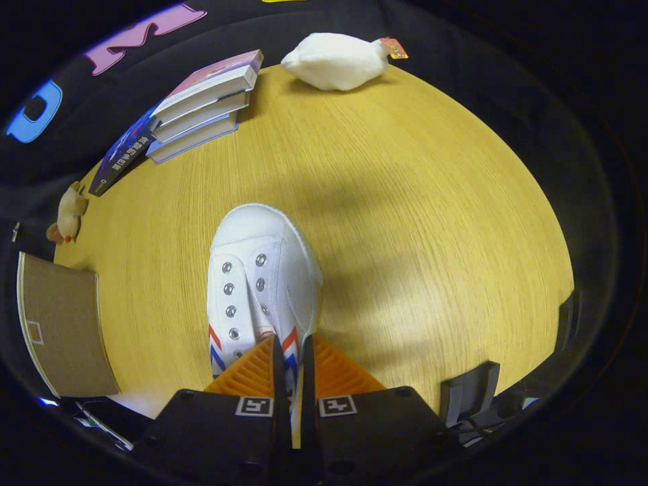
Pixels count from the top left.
### Which lies at the greater depth: the white shoe seen at <263, 271> or the wooden table seen at <432, 222>?
the wooden table

### Depth to pixel <379, 136>, please. (in centimetres) Roughly is fine. Write numbers in words.
twenty-two centimetres

### Please compute the straight-line distance between pixel <272, 299> and the white shoe seen at <263, 271>. (in centimetres) Roughly is fine. Write numbers in words.
two centimetres

